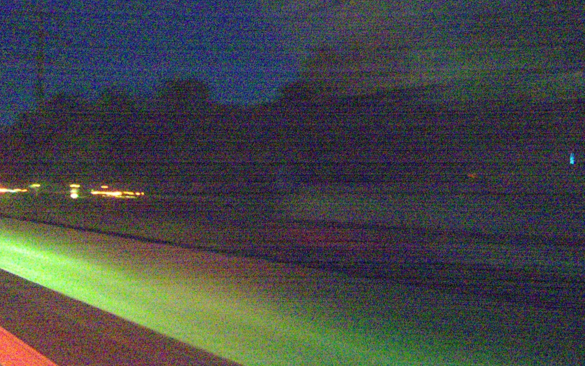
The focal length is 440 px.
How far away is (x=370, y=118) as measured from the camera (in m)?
31.0

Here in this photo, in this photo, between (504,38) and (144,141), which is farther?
(144,141)

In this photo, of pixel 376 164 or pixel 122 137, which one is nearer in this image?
pixel 376 164

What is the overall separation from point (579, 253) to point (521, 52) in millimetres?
1559

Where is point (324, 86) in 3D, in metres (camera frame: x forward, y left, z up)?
(37.97, -2.79, 8.12)

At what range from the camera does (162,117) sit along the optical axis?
56.5 m

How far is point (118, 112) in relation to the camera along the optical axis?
2331 inches

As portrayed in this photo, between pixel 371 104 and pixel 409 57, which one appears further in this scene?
pixel 371 104

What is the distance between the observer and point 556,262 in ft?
9.05

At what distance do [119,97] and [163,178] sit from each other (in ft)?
72.4

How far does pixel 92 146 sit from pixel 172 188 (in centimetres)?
1669

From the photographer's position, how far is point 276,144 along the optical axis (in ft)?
121

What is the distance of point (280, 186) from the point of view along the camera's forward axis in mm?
31343

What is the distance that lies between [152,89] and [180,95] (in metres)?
10.0

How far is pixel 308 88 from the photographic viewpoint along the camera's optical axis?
42290 millimetres

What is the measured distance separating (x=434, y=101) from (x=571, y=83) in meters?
9.94

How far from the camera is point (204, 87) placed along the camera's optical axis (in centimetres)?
5135

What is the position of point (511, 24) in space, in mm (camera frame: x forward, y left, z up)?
(3345, -1671, 1180)

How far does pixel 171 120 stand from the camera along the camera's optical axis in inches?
2000

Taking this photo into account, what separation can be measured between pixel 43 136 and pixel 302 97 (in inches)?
1932

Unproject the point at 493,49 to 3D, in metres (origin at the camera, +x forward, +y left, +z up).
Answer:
(3.63, -1.67, 1.07)

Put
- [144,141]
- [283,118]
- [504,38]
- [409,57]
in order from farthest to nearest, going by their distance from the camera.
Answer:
[144,141]
[283,118]
[409,57]
[504,38]

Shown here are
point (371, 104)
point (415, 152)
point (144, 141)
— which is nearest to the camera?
point (415, 152)
